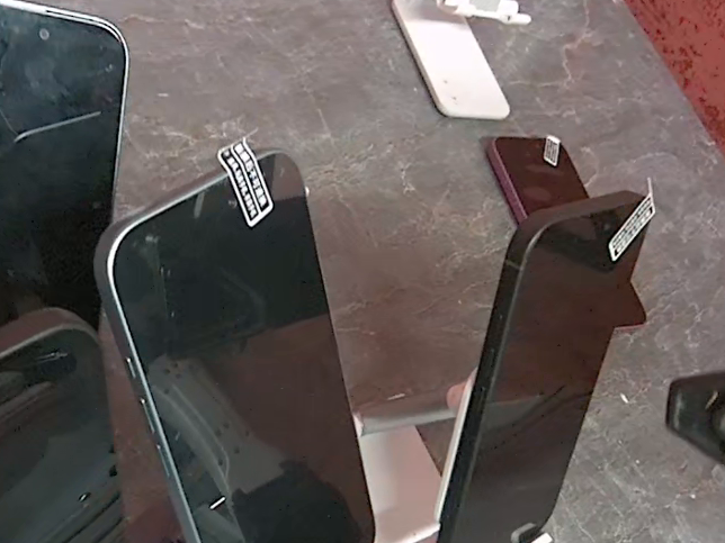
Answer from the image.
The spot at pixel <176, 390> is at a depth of 19.9cm.
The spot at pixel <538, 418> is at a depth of 30.2cm.
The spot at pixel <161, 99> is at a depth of 44.0cm.
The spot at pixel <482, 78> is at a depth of 60.2cm.
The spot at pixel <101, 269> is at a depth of 18.1cm.
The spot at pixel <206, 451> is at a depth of 21.0cm.
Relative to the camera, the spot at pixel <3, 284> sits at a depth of 24.5cm.
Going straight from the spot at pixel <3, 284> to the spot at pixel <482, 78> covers 43.4cm.
